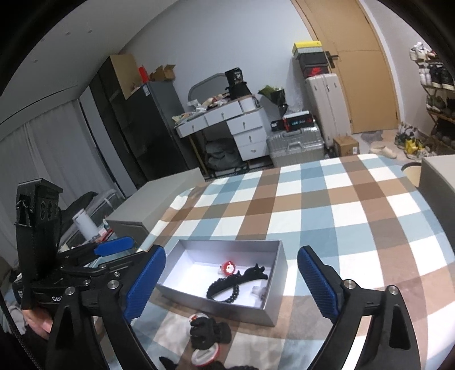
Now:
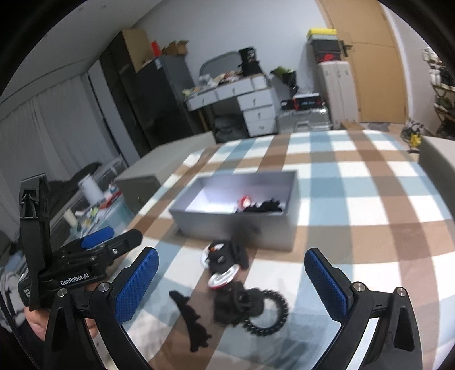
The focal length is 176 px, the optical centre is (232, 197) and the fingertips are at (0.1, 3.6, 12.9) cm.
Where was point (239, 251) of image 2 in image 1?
[218, 332]
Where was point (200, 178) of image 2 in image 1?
[181, 240]
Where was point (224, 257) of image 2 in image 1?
[205, 336]
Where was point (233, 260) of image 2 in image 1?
[214, 339]
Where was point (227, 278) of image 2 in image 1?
[208, 357]
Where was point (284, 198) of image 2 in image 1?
[269, 265]
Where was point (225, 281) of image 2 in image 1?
[206, 360]
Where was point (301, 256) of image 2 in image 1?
[284, 332]
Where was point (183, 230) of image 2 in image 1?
[167, 297]
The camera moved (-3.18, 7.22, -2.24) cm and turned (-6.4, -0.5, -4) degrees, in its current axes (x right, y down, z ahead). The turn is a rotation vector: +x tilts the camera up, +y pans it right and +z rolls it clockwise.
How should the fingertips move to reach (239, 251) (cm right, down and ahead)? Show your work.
In image 1: (218, 332)
Lens distortion: too large to triangulate
Estimated depth ≈ 19.4 cm
Right of the camera ≈ 0.8 cm
Down from the camera ≈ 6.1 cm
Offset = (right, down, depth) - fingertips = (0.8, 6.1, 19.4) - (0.1, 3.6, 12.9) = (0.7, 2.5, 6.5) cm
Between the fingers? no
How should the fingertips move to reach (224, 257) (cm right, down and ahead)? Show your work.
In image 1: (205, 336)
Lens distortion: too large to triangulate
Estimated depth ≈ 19.5 cm
Right of the camera ≈ -0.9 cm
Down from the camera ≈ 6.8 cm
Offset = (right, down, depth) - fingertips = (-0.9, 6.8, 19.5) - (0.1, 3.6, 12.9) = (-1.0, 3.2, 6.6) cm
Between the fingers? no
